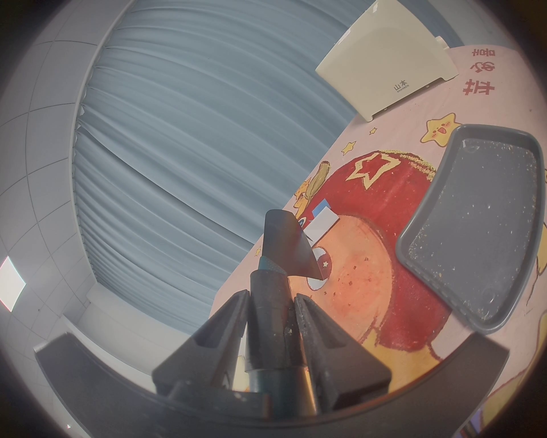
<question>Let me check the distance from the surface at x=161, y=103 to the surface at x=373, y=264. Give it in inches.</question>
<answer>Roughly 48.8 inches in a straight line.</answer>
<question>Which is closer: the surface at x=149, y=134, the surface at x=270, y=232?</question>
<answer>The surface at x=270, y=232.</answer>
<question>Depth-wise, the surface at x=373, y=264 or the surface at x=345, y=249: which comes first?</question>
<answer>The surface at x=373, y=264 is the nearer one.</answer>
